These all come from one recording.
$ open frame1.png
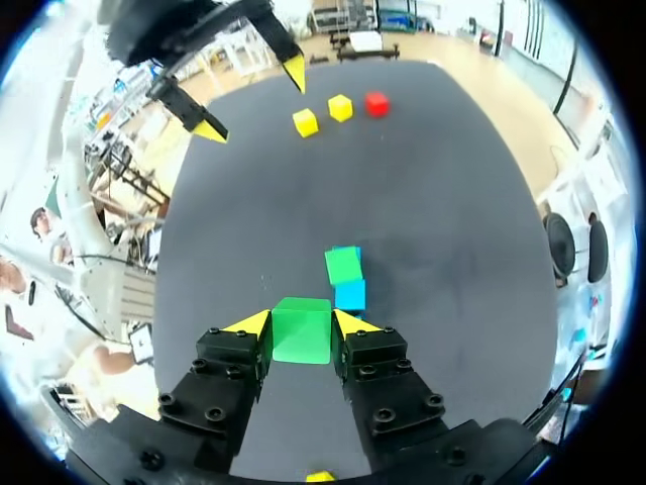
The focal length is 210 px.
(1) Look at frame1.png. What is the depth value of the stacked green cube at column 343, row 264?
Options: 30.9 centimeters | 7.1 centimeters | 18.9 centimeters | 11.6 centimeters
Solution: 18.9 centimeters
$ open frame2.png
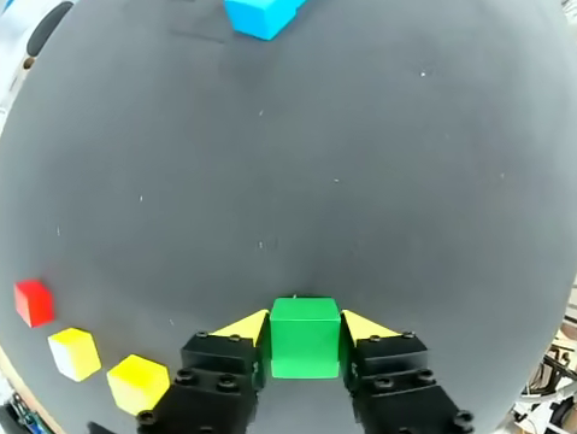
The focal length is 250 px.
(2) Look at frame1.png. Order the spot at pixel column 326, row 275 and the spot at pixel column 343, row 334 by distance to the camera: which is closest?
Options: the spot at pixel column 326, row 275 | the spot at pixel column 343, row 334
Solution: the spot at pixel column 343, row 334
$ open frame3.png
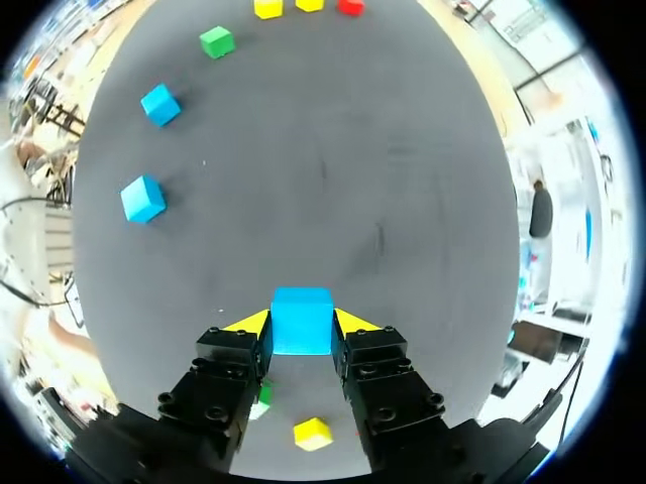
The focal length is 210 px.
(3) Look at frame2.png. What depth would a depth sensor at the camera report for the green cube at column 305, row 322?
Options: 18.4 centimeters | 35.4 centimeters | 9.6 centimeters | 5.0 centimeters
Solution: 9.6 centimeters
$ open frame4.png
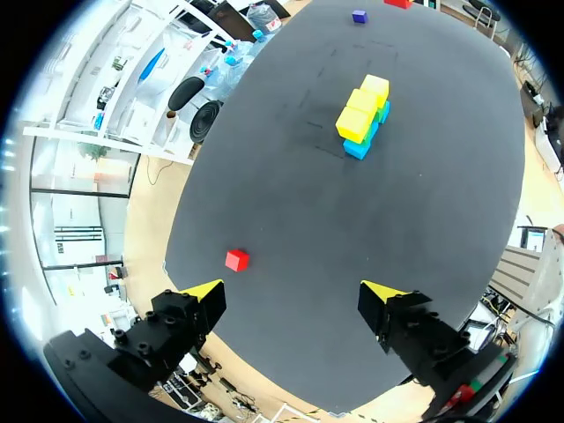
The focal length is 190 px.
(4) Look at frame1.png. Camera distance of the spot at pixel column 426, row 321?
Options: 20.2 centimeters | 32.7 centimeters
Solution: 20.2 centimeters
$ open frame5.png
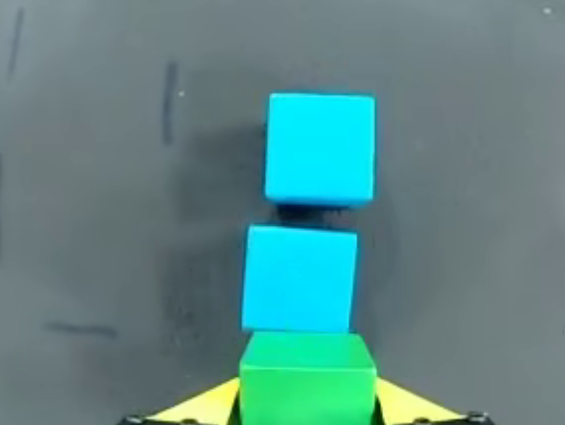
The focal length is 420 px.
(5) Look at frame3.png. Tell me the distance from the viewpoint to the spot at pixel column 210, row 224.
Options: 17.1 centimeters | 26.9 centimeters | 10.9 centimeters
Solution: 17.1 centimeters
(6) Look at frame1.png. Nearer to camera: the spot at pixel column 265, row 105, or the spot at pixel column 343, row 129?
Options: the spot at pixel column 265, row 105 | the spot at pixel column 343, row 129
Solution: the spot at pixel column 343, row 129
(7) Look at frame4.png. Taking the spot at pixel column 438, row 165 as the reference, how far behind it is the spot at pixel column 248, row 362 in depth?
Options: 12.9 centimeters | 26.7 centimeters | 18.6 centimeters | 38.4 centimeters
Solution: 12.9 centimeters
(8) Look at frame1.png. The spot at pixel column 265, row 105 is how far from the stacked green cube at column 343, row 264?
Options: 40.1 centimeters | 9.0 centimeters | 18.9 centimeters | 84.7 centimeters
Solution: 40.1 centimeters
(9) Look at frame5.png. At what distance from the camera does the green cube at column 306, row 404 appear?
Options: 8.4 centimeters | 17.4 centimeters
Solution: 8.4 centimeters
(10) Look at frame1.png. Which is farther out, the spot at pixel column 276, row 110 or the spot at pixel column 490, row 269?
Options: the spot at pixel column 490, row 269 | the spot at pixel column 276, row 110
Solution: the spot at pixel column 276, row 110
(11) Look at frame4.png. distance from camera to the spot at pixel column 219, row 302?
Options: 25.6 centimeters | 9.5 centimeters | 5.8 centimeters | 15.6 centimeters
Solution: 9.5 centimeters
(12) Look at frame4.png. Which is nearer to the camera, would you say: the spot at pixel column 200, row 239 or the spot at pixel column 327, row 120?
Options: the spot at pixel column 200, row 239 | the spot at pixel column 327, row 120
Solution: the spot at pixel column 327, row 120
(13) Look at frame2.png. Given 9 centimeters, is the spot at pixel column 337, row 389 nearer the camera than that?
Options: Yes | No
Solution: No
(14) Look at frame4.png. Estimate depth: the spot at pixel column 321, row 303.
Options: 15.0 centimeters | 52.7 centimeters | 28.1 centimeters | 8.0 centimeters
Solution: 28.1 centimeters
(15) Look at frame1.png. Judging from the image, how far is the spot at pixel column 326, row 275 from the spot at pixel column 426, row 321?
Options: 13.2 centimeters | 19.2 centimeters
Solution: 13.2 centimeters
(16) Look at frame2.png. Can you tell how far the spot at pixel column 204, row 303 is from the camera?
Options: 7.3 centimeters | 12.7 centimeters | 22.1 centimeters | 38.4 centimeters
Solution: 12.7 centimeters
